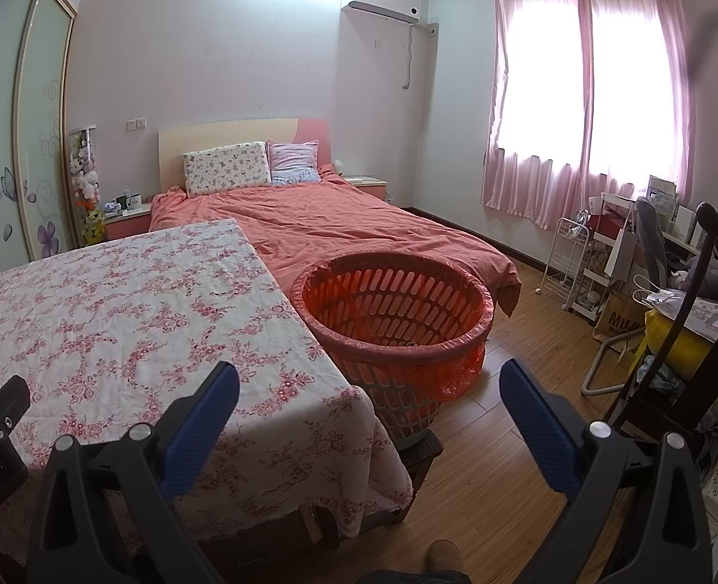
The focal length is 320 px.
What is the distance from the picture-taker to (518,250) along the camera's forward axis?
8.279 feet

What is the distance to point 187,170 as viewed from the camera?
6.583ft

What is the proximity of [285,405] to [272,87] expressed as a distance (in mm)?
2818

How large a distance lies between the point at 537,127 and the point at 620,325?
1658 millimetres

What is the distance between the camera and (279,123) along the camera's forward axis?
2378 mm

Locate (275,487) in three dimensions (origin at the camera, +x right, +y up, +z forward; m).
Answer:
(-0.083, -0.192, 0.261)

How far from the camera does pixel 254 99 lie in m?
2.224

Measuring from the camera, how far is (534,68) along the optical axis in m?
1.812

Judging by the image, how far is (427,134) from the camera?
3110 mm

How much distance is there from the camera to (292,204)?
1.900m

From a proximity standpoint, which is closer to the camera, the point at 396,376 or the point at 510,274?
the point at 396,376

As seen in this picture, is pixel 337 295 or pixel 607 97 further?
pixel 607 97

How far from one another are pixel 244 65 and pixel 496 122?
2.235 m

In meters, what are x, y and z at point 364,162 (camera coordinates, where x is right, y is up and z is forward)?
(0.054, 1.319, 3.042)

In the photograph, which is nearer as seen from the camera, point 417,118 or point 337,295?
point 337,295

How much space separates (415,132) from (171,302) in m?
3.441

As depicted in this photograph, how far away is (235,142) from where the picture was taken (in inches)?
88.03

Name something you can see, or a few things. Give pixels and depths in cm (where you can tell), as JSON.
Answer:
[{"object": "orange cover", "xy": [320, 226], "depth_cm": 153.0}, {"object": "white wire rack", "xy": [573, 262]}, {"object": "dark wooden chair", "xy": [706, 329]}, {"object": "orange slatted basket", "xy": [393, 313], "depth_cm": 60.3}]
